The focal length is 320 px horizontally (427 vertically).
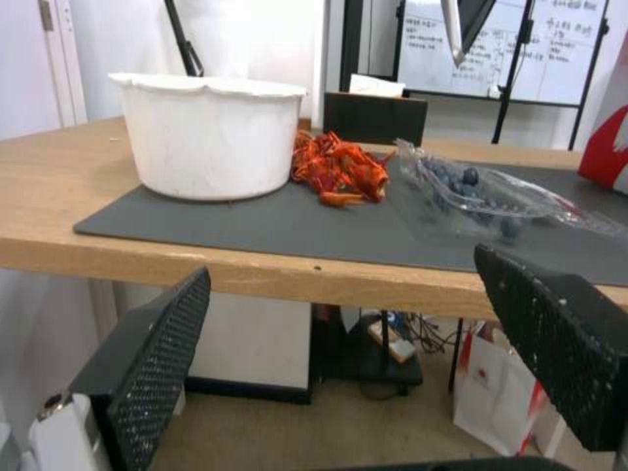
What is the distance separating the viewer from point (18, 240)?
251 mm

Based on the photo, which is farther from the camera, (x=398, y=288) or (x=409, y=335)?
(x=409, y=335)

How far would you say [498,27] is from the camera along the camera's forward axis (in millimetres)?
2237

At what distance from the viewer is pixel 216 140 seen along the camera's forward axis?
313mm

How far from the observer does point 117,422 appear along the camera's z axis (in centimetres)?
6.7

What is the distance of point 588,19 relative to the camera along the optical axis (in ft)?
7.116

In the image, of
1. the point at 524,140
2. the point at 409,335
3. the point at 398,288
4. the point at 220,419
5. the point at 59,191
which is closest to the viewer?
the point at 398,288

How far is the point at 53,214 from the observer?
0.296 metres

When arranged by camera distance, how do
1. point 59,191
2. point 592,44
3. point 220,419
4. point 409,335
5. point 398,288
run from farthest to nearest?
point 592,44 → point 409,335 → point 220,419 → point 59,191 → point 398,288

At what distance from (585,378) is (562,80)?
116.64 inches

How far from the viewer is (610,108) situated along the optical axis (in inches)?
20.03

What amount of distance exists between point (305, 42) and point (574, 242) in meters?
0.654

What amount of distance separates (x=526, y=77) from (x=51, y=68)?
2751 mm

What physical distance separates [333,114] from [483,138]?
2.517 metres

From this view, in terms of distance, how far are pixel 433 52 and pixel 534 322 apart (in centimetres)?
259.6

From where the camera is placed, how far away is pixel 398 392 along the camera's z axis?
4.051 ft

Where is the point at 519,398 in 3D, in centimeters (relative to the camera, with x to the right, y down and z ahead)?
(63.8, 37.2, 97.5)

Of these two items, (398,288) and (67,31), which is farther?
(67,31)

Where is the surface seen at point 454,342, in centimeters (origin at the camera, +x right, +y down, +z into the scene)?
(66.2, 36.7, 148.5)

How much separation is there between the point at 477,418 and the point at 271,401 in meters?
0.721

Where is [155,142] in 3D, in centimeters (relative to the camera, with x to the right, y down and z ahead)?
(-15.7, -7.1, 31.5)

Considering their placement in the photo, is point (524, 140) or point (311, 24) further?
point (524, 140)

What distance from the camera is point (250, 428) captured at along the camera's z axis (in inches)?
42.41
